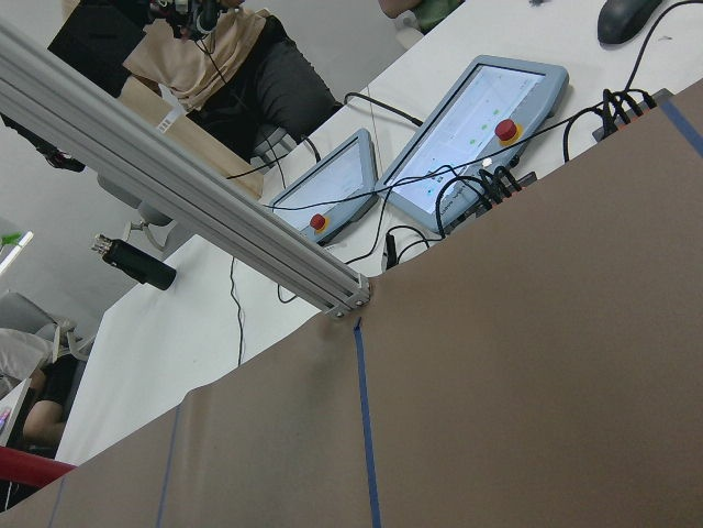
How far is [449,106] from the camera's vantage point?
2.832ft

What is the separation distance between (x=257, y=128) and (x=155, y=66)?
33.8 cm

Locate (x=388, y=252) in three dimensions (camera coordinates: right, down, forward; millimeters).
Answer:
(53, -15, 763)

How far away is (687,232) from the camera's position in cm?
41.4

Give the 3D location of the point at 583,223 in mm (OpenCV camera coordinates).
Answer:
(220, -37, 485)

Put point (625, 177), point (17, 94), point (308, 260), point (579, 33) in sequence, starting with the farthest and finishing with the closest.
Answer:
point (579, 33) → point (308, 260) → point (625, 177) → point (17, 94)

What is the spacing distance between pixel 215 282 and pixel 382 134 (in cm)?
54.3

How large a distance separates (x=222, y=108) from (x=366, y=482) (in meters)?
1.315

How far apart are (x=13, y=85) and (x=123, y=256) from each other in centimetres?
100.2

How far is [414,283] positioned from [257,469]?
30.4 centimetres

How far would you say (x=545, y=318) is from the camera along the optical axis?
1.522 ft

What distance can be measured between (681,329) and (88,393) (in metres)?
1.506

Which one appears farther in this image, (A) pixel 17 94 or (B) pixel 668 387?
(A) pixel 17 94

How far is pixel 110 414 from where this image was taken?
4.203 ft

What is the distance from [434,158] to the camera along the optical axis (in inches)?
32.36

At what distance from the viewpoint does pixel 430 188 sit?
2.609ft

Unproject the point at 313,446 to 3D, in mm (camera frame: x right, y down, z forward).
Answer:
(-45, 212, 588)

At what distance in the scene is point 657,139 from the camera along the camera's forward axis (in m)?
0.475

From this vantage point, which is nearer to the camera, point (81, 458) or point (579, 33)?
point (579, 33)

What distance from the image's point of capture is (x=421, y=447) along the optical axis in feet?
1.598

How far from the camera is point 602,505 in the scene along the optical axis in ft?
1.182

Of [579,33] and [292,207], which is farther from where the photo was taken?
[292,207]

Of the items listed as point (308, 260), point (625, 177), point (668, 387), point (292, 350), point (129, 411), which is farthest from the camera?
point (129, 411)
